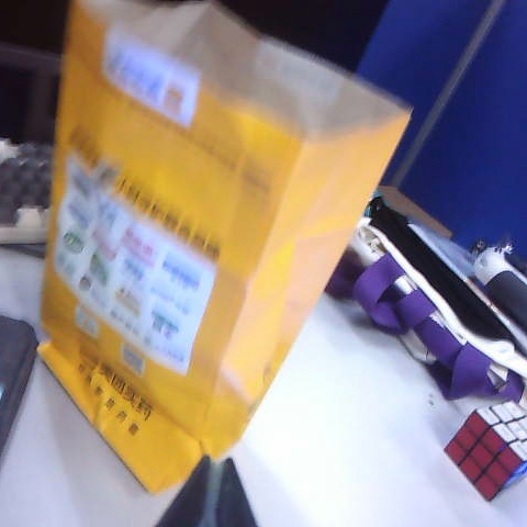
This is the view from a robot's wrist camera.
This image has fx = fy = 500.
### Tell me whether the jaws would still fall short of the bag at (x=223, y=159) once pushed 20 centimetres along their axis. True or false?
False.

